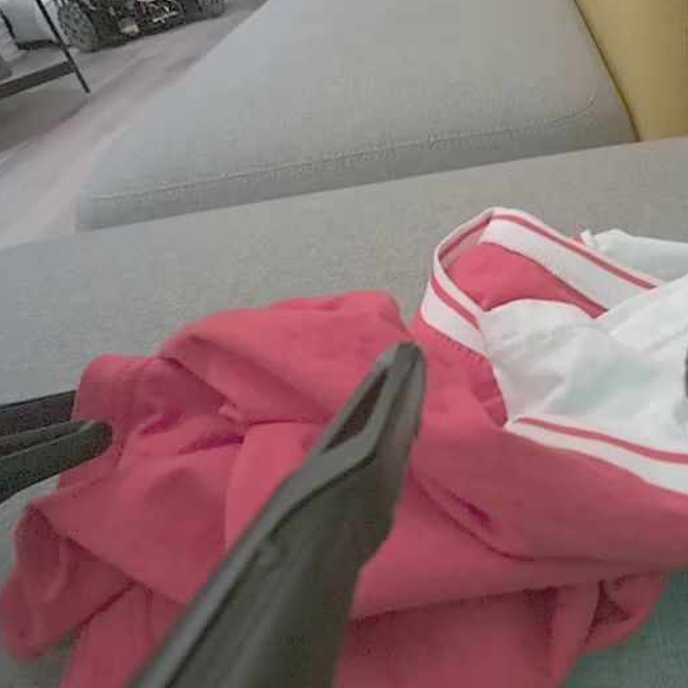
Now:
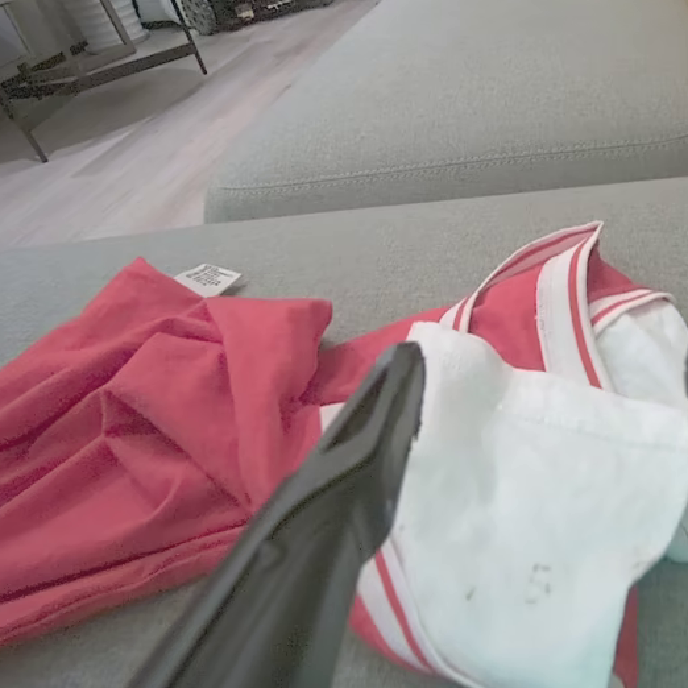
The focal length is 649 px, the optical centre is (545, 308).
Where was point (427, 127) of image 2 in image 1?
[303, 124]
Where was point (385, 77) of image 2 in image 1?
[260, 77]
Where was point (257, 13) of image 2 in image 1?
[142, 27]
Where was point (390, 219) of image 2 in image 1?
[257, 212]
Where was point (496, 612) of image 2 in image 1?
hidden
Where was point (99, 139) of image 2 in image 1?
out of view
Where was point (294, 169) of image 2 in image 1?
[166, 174]
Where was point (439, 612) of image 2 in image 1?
hidden
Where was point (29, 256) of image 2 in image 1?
out of view
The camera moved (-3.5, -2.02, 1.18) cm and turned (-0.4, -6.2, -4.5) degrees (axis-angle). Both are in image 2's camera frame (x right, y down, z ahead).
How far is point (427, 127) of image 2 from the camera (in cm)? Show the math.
In image 1: (303, 124)
Lens distortion: small
With the camera's turn undone = (303, 124) rotated by (0.4, 6.2, 4.5) degrees = (394, 110)
Parallax in x = 394 - 427 = -33 px
Pixels from centre = 394 - 545 = -151 px
Depth = (focal length * move right - pixels from centre * move ahead) / parallax = (649 * (-3.5) - (-151) * 1.18) / (-33) = (-2271.5 - (-178.18)) / (-33) = -2093.32 / (-33) = 63.4 cm
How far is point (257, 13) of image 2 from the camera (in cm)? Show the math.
In image 1: (142, 27)
Lens distortion: small
With the camera's turn undone = (142, 27) rotated by (0.4, 6.2, 4.5) degrees = (254, 11)
Parallax in x = 254 - 257 = -3 px, too small to triangulate
Estimated depth ≈ 297.9 cm
